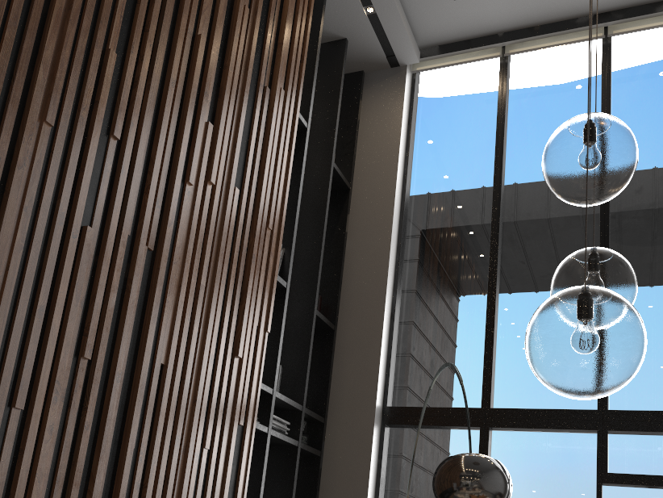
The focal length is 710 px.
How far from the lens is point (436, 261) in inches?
249

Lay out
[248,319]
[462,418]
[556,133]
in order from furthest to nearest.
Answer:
1. [462,418]
2. [248,319]
3. [556,133]

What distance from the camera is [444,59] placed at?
703cm

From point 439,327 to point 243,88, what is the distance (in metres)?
2.63

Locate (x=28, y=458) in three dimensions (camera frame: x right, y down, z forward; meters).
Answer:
(-1.19, 0.81, 2.66)

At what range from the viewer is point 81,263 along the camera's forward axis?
307 cm

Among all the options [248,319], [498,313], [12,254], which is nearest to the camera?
[12,254]

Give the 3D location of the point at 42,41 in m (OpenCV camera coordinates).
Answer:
(-1.18, -0.83, 3.05)

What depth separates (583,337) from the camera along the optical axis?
138 cm

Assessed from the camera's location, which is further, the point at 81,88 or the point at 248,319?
the point at 248,319

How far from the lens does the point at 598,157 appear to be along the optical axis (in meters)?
1.85

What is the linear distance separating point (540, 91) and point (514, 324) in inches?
85.7

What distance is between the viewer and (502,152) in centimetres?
641

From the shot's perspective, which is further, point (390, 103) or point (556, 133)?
point (390, 103)

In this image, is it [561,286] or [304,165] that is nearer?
[561,286]

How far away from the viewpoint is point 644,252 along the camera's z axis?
565 cm

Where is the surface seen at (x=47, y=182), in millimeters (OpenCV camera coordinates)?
(-1164, -269, 2970)

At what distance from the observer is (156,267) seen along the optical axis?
11.7 feet

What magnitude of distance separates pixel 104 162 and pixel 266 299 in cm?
159

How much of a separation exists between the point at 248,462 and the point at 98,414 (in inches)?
54.2

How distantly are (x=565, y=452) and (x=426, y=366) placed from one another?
1.32 m

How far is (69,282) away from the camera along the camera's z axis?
3.03 metres

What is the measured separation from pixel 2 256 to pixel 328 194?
12.1 ft
